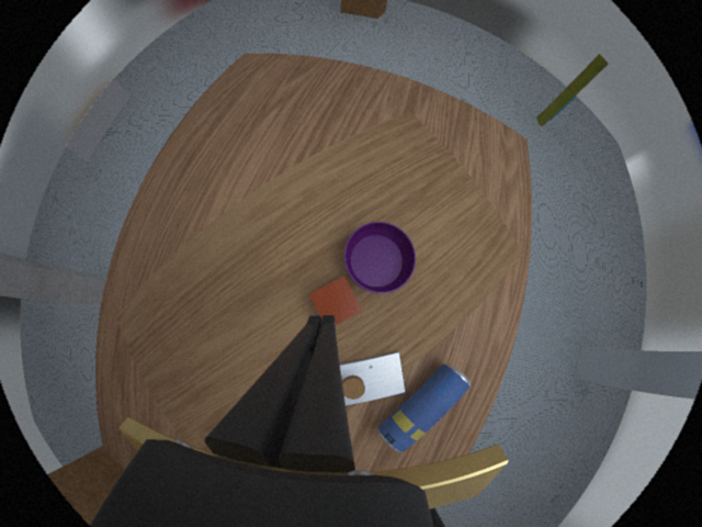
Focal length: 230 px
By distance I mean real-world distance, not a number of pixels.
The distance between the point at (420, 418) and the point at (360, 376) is 97 millimeters.
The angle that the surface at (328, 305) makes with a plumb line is 90 deg.
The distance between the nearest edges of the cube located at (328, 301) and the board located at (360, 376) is 52 millimeters.
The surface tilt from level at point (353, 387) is 0 deg.
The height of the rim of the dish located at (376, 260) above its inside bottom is 28 millimeters.
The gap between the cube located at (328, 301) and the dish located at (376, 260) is 7 millimeters.
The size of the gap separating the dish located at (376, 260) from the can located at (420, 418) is 123 millimeters.
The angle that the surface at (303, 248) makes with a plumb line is 90 deg.
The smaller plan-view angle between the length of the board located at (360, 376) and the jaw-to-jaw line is 8 deg.
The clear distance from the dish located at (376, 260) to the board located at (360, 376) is 80 millimeters.
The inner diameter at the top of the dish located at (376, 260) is 86 millimeters.
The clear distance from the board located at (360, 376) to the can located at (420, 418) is 12 millimeters.
